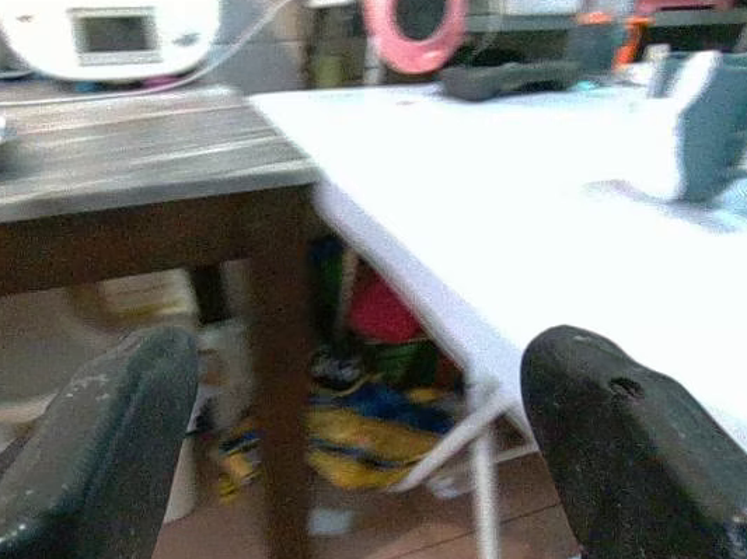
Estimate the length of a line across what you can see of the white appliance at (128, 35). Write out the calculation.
True span ≈ 29.7 cm
Edges: (2, 35), (215, 35)
Apparent span = 215 − 2 = 213 px
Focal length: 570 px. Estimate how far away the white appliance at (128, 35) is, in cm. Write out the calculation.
Distance = focal length × true span / apparent span = 570 × 29.7 / 213 = 79.5 cm
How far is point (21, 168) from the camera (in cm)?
49.3
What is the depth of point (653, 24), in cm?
94.7
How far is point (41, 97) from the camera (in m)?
0.750
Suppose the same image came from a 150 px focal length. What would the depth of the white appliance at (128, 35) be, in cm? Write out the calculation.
Distance = focal length × true span / apparent span = 150 × 29.7 / 213 = 20.9 cm
